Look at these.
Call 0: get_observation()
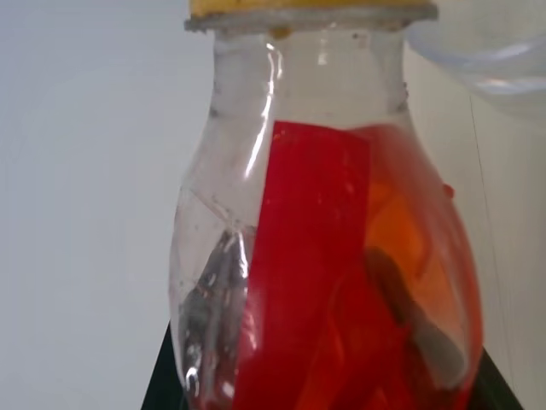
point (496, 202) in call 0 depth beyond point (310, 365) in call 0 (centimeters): 15.5
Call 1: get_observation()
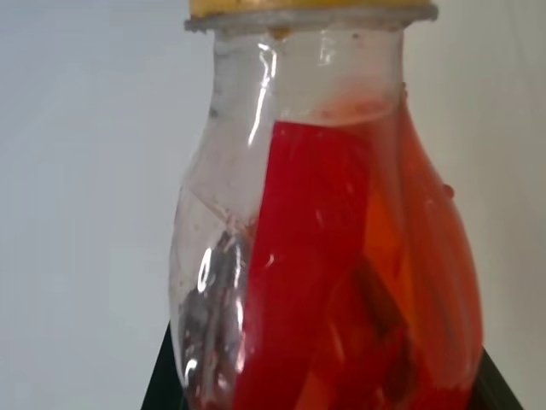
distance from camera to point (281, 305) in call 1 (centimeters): 6.3
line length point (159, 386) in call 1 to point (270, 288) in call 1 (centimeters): 2.6
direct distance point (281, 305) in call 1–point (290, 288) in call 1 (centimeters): 0.5
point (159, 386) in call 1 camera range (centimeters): 5.9
